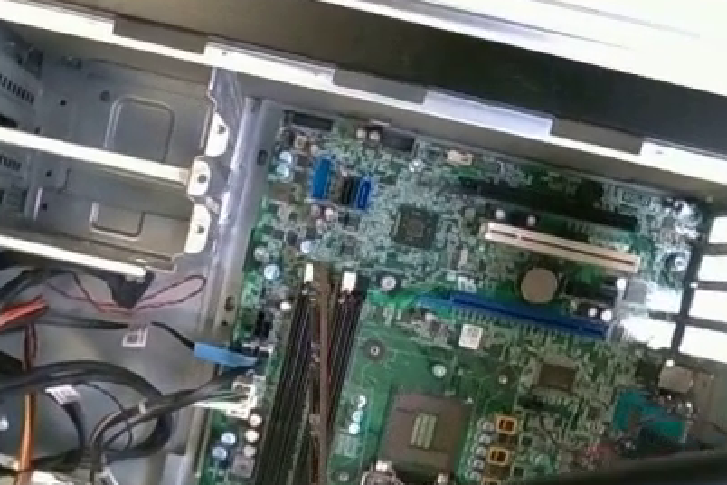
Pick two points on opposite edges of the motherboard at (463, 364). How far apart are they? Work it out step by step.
Real size ≈ 24.8 cm
Opposite edges: (237, 315), (686, 413)
Size in the image = √((686 - 237)² + (413 - 315)²) = 460 px
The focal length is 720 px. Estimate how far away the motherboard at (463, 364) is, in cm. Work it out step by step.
Depth = focal length × real size / size in the image = 720 × 24.8 / 460 = 38.8 cm
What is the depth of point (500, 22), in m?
0.40
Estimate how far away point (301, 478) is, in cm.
40.4
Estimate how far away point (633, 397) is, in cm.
40.4
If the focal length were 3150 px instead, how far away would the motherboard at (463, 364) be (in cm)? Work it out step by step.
Depth = focal length × real size / size in the image = 3150 × 24.8 / 460 = 169.8 cm
